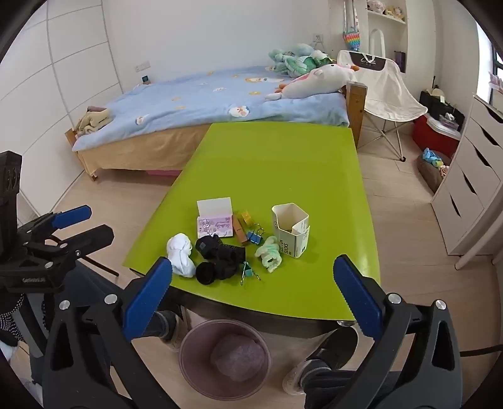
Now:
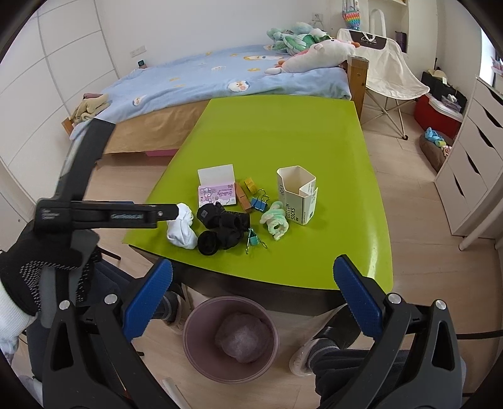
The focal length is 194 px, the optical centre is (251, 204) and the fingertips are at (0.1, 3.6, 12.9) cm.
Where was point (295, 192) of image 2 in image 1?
[287, 231]
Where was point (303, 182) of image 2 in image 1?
[296, 220]
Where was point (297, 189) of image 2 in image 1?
[290, 227]
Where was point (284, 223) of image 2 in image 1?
[277, 258]
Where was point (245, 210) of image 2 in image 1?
[241, 242]
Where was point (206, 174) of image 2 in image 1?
[205, 206]
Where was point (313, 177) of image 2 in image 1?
[306, 215]
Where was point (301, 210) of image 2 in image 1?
[294, 245]
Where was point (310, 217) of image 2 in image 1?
[302, 251]
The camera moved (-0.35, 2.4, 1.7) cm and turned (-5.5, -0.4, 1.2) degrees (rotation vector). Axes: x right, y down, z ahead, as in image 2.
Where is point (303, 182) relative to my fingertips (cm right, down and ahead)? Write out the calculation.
In image 1: (296, 220)
Lens distortion: small
Corrected for the turn = (296, 220) rotated by (5.5, 0.4, -1.2) degrees = (297, 200)
Shift in y = 200 - 182 = 18 px
Pixels from centre = 200 - 204 = -4 px
Depth = (focal length · move down - pixels from centre · move ahead) / shift = (194 · 2.4 - (-4) · 1.7) / 18 = (465.6 - (-6.8)) / 18 = 472.4 / 18 = 26.2 cm
Right of the camera ≈ 7.2 cm
Down from the camera ≈ -3.0 cm
From the fingertips = (right, down, depth) - fingertips = (7.2, -3.0, 26.2) - (0.1, 3.6, 12.9) = (7.1, -6.6, 13.3) cm
Is that point where the fingertips would close? no
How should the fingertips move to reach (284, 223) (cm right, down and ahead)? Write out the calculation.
In image 1: (277, 258)
Lens distortion: too large to triangulate
Estimated depth ≈ 26.2 cm
Right of the camera = (x - centre x) · depth / focal length = (284 - 251) · 26.2 / 194 = 4.5 cm
Down from the camera = (y - centre y) · depth / focal length = (223 - 204) · 26.2 / 194 = 2.6 cm
From the fingertips = (right, down, depth) - fingertips = (4.5, 2.6, 26.2) - (0.1, 3.6, 12.9) = (4.4, -1.0, 13.3) cm
Is that point where the fingertips would close? no
